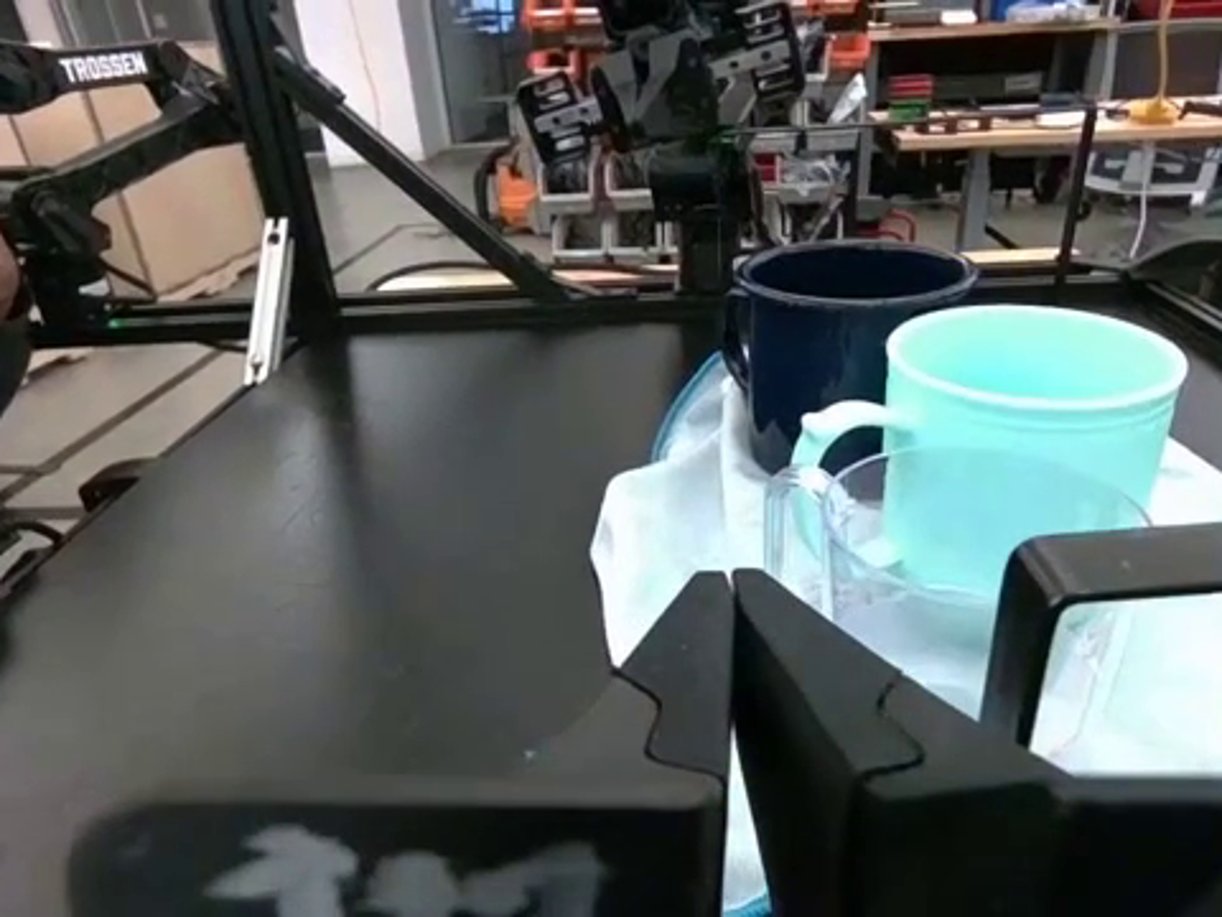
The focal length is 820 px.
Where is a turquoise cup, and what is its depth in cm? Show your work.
Position in the image: (973, 355)
Endpoints: (890, 541), (1121, 322)
Size in pixels = √((1121 − 890)² + (541 − 322)²) = 318 px
Actual size ≈ 10.4 cm
Depth = focal length × actual size ÷ size in pixels = 820 × 10.4 ÷ 318 = 26.8 cm
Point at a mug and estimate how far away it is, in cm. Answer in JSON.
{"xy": [813, 347], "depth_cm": 33.2}
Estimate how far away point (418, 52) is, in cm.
465.1
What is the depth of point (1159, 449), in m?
0.25
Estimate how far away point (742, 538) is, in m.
0.35
